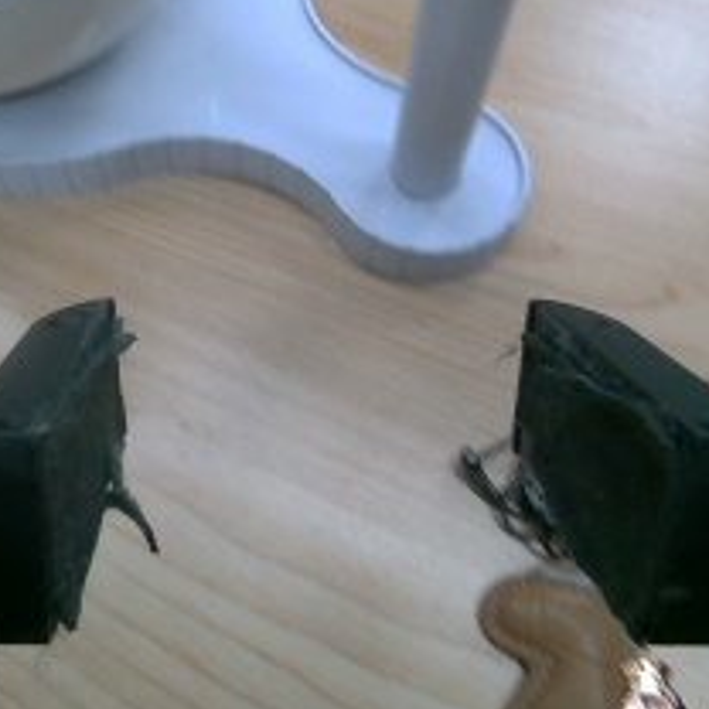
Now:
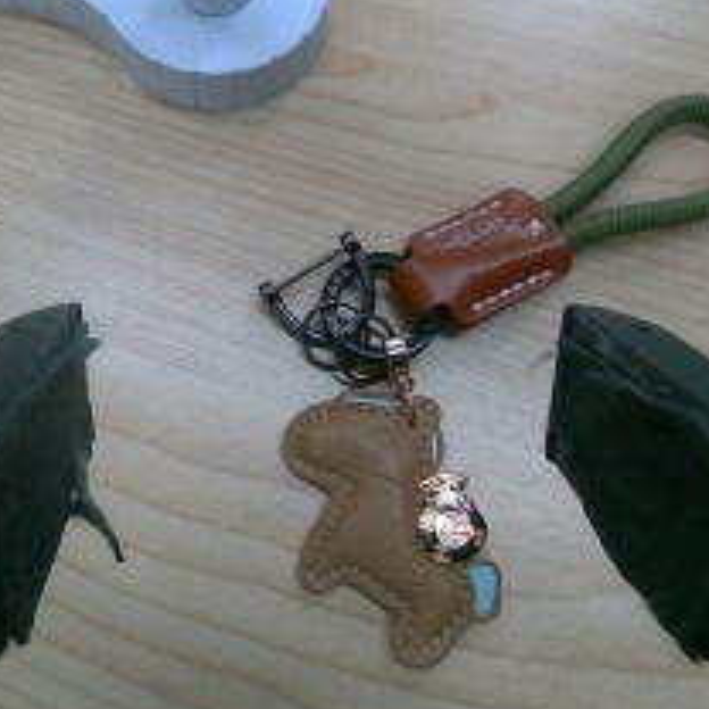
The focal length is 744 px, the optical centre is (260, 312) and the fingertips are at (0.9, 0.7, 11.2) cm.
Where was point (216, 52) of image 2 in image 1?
[424, 231]
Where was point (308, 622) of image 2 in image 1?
out of view
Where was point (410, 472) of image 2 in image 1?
[610, 653]
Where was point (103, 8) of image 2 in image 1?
[326, 184]
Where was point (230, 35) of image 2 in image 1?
[437, 217]
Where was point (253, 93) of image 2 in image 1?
[453, 269]
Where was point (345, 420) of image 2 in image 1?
[545, 595]
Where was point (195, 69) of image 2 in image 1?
[406, 244]
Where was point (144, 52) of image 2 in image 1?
[359, 225]
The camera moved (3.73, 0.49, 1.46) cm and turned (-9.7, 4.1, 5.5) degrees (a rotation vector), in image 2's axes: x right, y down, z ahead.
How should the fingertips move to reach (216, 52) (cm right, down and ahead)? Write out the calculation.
In image 1: (424, 231)
Lens distortion: small
With the camera's turn undone = (424, 231) rotated by (9.7, -4.1, -5.5) degrees = (359, 89)
Disparity in x = 359 - 216 = 143 px
Pixels from centre = 359 - 260 = 99 px
Depth = (focal length * move right - pixels from centre * move ahead) / disparity = (744 * 3.73 - 99 * 1.46) / 143 = (2775.12 - 144.54) / 143 = 2630.58 / 143 = 18.4 cm
Right of the camera = (x - centre x) * depth / focal length = (216 - 260) * 18.4 / 744 = -1.1 cm
Down from the camera = (y - centre y) * depth / focal length = (52 - 312) * 18.4 / 744 = -6.4 cm
Offset = (right, down, depth) - fingertips = (-1.1, -6.4, 18.4) - (0.9, 0.7, 11.2) = (-2.0, -7.1, 7.2) cm
Is that point where the fingertips would close? no
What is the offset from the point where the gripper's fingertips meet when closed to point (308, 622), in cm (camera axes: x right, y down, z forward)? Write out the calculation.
In image 1: out of view, so can't triangulate
Depth ≈ 15.4 cm
Right of the camera = (x - centre x) * depth / focal length = (308 - 260) * 15.4 / 744 = 1.0 cm
Down from the camera = (y - centre y) * depth / focal length = (622 - 312) * 15.4 / 744 = 6.4 cm
Offset = (right, down, depth) - fingertips = (1.0, 6.4, 15.4) - (0.9, 0.7, 11.2) = (0.1, 5.7, 4.2) cm
Is that point where the fingertips would close? no
